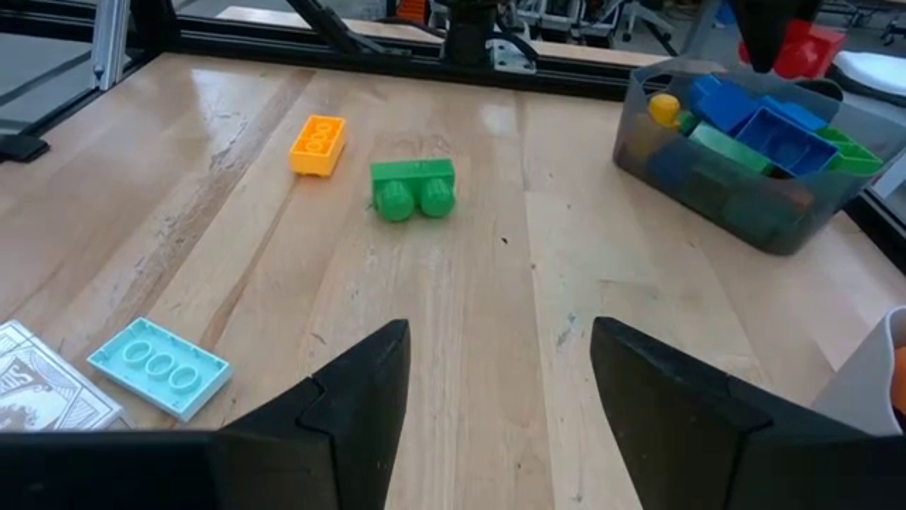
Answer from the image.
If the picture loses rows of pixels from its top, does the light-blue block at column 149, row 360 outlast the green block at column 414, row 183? yes
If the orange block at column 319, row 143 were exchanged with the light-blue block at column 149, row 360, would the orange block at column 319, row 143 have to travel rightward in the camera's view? no
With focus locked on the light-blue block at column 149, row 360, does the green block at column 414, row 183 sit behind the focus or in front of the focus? behind the focus
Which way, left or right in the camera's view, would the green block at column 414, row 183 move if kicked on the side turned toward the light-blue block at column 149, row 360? right
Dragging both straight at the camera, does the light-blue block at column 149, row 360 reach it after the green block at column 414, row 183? no
